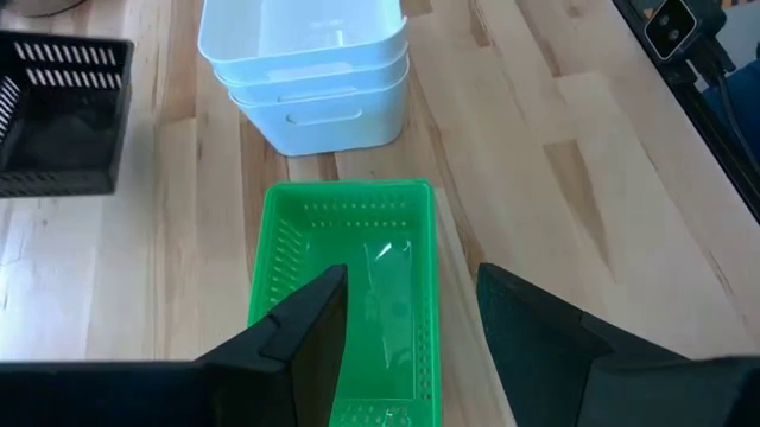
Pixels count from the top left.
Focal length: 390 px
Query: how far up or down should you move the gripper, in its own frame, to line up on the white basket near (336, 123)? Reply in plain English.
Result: The up/down move of the end effector in its own frame that lines it up with the white basket near (336, 123) is 0.020 meters up.
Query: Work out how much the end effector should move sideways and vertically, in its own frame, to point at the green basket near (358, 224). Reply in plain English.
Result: It's 0.030 meters to the left and 0.053 meters down in the gripper's frame.
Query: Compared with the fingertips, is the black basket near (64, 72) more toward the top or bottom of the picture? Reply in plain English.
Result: The black basket near (64, 72) is nearer the top of the picture than the fingertips.
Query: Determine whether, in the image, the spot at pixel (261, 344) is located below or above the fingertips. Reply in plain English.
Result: The spot at pixel (261, 344) appears below the fingertips in the image.
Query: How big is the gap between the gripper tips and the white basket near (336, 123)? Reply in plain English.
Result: 0.224 meters from the fingertips.
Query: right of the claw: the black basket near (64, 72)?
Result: No
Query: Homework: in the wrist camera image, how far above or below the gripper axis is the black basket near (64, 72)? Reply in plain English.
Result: Move 0.060 meters up.
